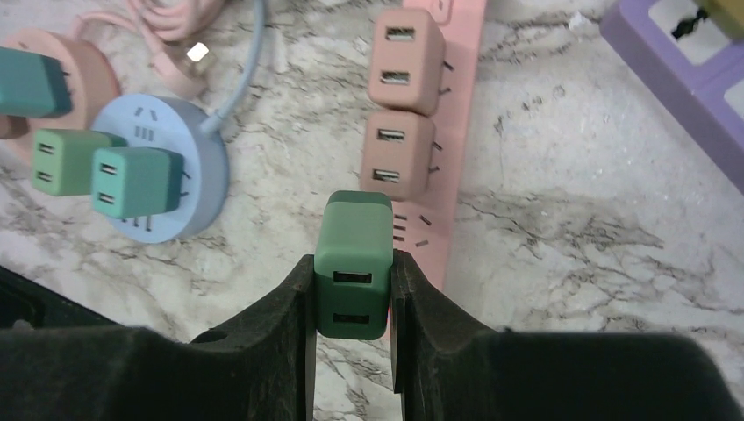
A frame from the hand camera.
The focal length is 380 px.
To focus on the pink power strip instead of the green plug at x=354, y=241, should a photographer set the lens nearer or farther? Farther.
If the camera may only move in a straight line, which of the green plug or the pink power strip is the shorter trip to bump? The green plug.
